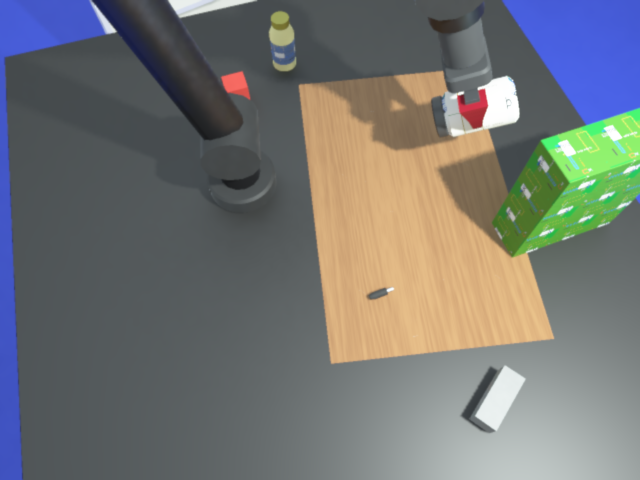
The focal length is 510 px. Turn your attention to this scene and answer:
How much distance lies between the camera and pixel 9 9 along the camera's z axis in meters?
2.113

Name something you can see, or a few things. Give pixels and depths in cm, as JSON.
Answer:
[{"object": "bottle", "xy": [282, 42], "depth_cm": 87.6}]

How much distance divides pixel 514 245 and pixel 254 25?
0.637m

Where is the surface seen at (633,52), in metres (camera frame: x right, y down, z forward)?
(1.187, -0.710, 1.940)

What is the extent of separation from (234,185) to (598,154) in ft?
1.596

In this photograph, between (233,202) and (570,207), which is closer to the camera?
(570,207)

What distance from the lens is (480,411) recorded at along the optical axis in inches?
25.19

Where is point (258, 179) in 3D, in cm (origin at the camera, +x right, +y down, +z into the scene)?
(-9.5, -9.4, 79.2)

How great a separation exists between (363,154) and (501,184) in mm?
227

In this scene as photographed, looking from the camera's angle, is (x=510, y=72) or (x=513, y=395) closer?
(x=513, y=395)

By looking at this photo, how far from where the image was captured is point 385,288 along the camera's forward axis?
0.735 meters

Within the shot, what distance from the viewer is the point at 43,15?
6.867 ft

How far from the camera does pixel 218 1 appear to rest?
168.1 cm

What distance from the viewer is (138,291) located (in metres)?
0.752

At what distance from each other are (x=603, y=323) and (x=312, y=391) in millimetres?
417

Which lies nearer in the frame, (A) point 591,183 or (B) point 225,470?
(A) point 591,183

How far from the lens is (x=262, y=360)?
70.4 centimetres

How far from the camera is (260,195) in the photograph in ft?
2.566
